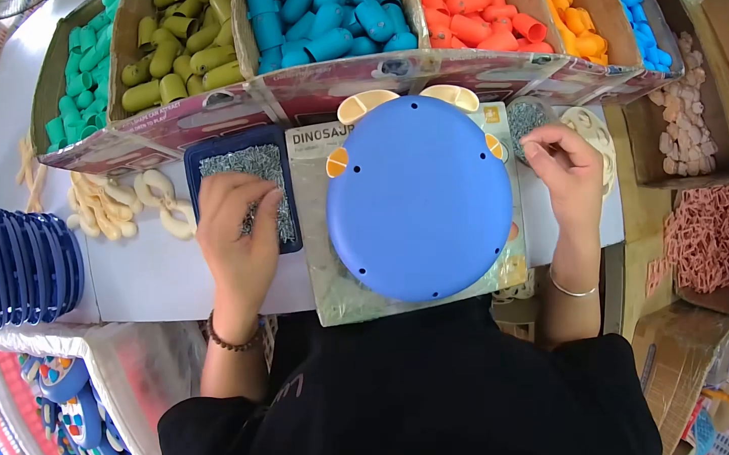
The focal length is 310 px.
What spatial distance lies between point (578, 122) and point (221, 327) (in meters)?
0.483

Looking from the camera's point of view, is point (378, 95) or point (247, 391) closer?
point (378, 95)

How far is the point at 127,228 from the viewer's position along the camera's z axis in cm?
31.4

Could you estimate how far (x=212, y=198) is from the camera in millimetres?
213

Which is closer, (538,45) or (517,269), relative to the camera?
(538,45)

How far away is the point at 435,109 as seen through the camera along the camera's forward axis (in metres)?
0.221

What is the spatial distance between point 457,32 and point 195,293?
0.395 m

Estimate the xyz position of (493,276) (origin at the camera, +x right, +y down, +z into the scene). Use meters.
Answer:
(0.125, 0.049, 0.281)

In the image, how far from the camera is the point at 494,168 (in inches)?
8.86

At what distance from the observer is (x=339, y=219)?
0.761ft

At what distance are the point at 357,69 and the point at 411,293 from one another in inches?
6.73

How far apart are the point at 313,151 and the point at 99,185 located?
0.306 meters

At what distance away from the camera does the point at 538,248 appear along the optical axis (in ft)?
1.149

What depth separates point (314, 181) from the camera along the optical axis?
263 millimetres

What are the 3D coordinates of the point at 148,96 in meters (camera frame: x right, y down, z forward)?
(-0.173, -0.104, 0.187)

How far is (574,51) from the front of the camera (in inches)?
7.82

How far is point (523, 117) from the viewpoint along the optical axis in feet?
0.993

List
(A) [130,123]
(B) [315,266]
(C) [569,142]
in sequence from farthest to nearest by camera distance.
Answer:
(B) [315,266] → (C) [569,142] → (A) [130,123]

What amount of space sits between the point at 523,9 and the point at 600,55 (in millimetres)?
114

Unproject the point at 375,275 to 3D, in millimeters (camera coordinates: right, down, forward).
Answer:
(8, 37, 235)

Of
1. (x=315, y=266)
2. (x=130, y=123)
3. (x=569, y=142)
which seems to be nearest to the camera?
(x=130, y=123)

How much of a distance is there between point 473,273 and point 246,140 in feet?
0.799
